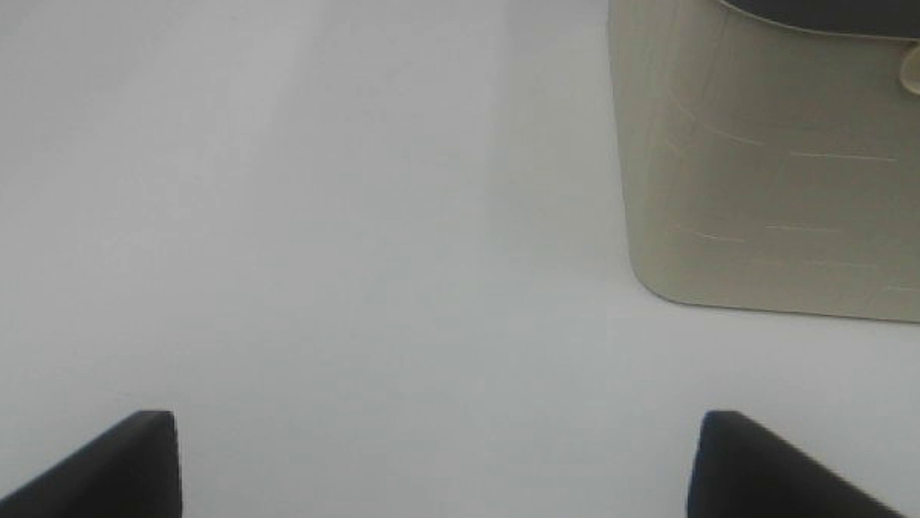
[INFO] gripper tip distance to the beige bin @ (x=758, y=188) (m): 0.293
